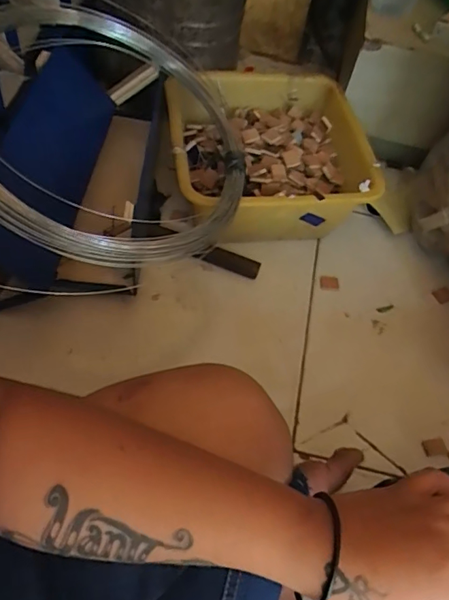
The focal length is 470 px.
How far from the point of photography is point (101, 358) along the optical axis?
58.2 centimetres

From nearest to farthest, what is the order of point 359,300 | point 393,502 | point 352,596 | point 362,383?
point 352,596, point 393,502, point 362,383, point 359,300

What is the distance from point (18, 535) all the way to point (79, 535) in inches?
1.38

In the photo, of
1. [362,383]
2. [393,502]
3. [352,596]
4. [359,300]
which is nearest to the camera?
[352,596]

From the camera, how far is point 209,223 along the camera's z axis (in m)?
0.51

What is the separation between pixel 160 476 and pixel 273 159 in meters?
0.50

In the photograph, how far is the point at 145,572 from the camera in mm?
311

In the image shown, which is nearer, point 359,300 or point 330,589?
point 330,589

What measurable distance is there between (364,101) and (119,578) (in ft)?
2.32

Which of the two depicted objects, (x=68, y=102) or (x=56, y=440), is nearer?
(x=56, y=440)

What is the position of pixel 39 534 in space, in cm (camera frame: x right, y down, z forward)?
(-10.1, 12.8, 26.2)

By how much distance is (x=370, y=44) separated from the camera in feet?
2.21

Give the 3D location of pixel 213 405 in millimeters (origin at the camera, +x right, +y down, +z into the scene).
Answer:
(-8, 77, 347)

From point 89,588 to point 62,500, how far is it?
0.271ft

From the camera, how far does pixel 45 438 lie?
0.27 m

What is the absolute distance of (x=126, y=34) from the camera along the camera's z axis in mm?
560

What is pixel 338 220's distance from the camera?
676 mm

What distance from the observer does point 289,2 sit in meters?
0.90

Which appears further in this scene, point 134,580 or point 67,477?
point 134,580

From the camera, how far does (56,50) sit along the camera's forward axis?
60.7 centimetres

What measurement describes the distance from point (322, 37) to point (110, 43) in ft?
2.20

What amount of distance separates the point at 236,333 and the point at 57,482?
0.37 meters

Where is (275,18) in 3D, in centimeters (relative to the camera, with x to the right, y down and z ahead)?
(10.0, -54.6, 91.1)
